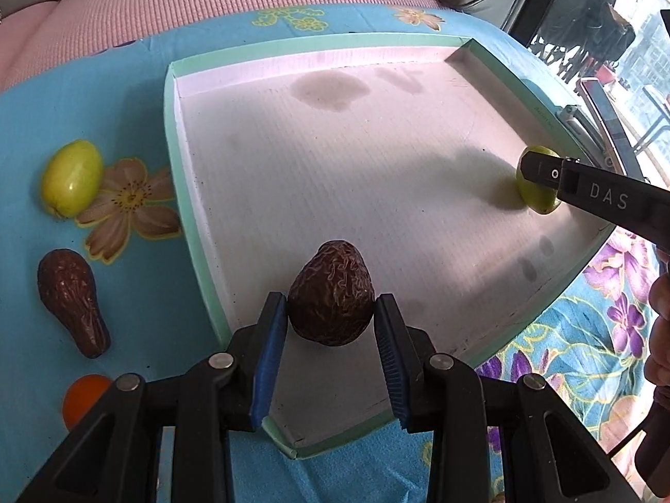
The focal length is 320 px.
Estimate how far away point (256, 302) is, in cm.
13.8
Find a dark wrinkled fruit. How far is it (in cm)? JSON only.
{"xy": [331, 297], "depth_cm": 11.5}
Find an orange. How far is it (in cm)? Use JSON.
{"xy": [85, 398], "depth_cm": 8.1}
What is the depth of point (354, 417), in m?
0.118
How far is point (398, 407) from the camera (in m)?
0.073
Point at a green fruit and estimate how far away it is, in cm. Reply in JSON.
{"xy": [70, 179], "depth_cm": 13.0}
